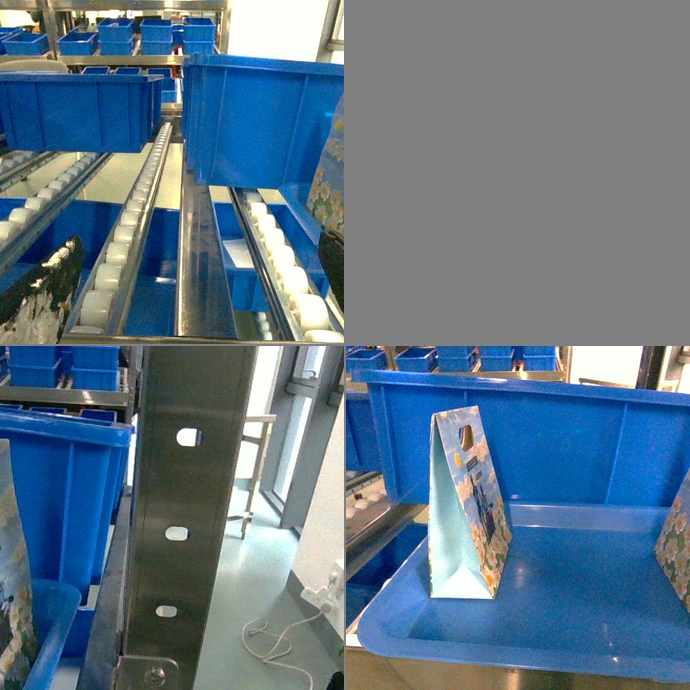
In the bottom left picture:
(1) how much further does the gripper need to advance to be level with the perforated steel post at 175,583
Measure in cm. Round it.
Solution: 13
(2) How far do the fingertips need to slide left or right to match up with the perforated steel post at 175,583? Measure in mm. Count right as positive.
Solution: 22
